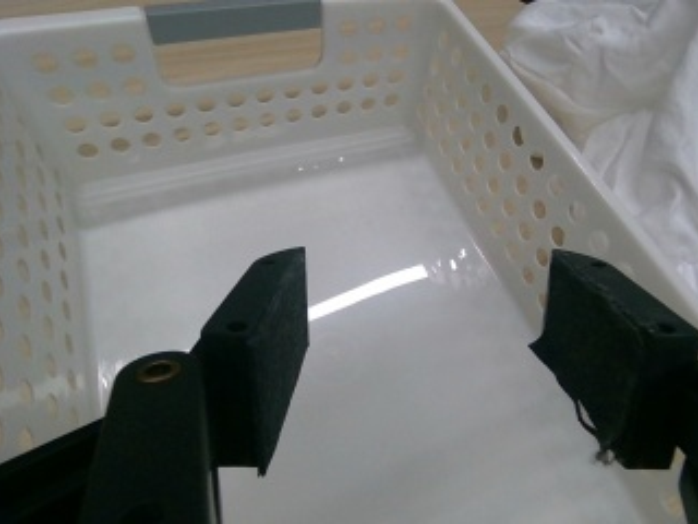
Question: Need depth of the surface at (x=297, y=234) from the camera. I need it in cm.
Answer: approx. 25.1 cm

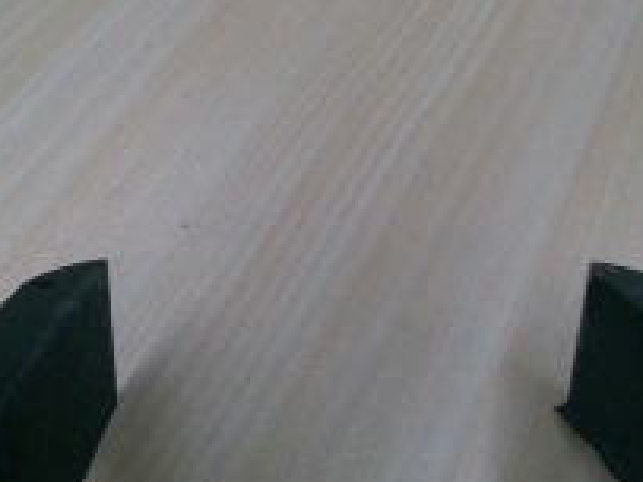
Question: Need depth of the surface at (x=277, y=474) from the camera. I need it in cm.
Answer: approx. 9.8 cm

